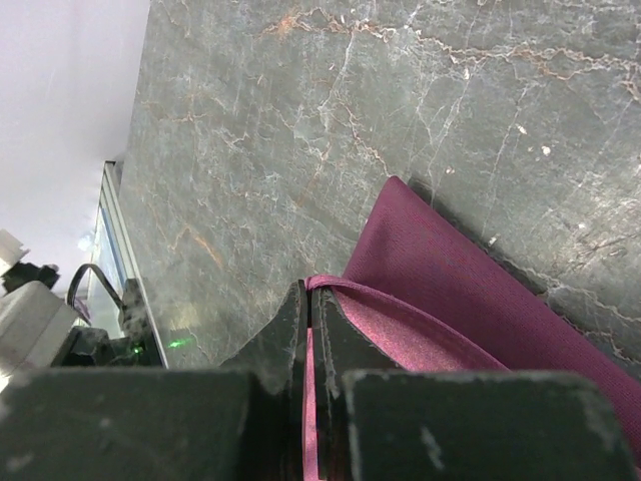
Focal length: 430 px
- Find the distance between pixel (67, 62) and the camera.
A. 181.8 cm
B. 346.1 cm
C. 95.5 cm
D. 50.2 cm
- D. 50.2 cm
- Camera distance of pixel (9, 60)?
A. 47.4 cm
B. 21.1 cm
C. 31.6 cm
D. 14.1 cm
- A. 47.4 cm
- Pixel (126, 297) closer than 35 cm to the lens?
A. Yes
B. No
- B. No
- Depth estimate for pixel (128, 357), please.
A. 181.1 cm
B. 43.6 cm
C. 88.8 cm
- B. 43.6 cm
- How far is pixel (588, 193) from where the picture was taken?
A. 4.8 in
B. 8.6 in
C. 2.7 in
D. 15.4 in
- A. 4.8 in
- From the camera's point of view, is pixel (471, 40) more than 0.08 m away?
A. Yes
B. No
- A. Yes
